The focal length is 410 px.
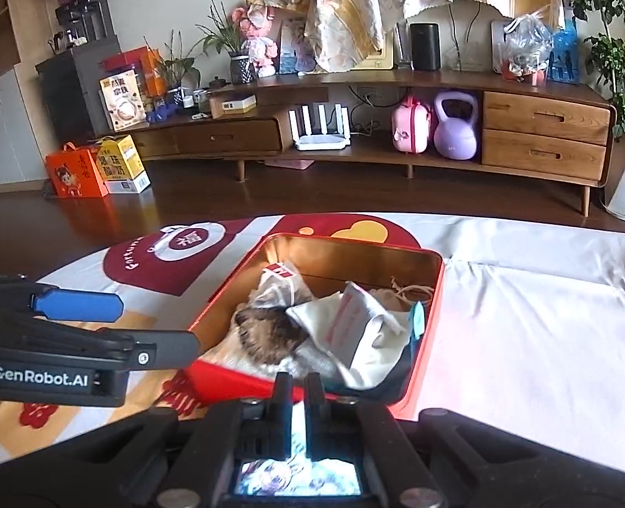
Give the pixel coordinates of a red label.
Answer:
(280, 271)

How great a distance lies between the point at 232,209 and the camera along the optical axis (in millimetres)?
1706

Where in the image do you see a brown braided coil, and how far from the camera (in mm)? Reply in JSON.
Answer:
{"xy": [269, 332], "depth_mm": 304}

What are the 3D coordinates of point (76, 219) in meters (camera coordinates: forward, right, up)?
(1.928, -1.250, 0.207)

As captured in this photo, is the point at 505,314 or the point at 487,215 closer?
the point at 505,314

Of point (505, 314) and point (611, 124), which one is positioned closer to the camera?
point (505, 314)

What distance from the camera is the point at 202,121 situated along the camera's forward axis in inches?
69.09

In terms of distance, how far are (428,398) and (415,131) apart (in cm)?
135.6

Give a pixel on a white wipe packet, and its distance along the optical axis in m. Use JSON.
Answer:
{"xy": [352, 318], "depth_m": 0.274}

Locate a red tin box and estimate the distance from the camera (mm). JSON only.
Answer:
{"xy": [437, 296], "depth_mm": 315}

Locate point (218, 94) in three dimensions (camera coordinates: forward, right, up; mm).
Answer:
(1667, -402, 701)

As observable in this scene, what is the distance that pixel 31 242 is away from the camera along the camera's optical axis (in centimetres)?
180.4

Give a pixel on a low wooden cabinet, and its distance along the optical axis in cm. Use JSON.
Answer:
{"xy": [457, 79], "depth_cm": 138.7}

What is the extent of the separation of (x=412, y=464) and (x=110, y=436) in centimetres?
6.0

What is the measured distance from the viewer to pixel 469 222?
0.505 m

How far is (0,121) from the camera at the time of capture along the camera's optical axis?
7.601 ft

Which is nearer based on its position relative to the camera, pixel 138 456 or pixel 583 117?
pixel 138 456

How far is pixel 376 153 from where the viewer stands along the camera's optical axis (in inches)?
63.68

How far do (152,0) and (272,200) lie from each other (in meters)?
1.362

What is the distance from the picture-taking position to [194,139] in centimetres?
184.2

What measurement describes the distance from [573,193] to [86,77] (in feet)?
8.133

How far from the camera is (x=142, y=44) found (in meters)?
1.990
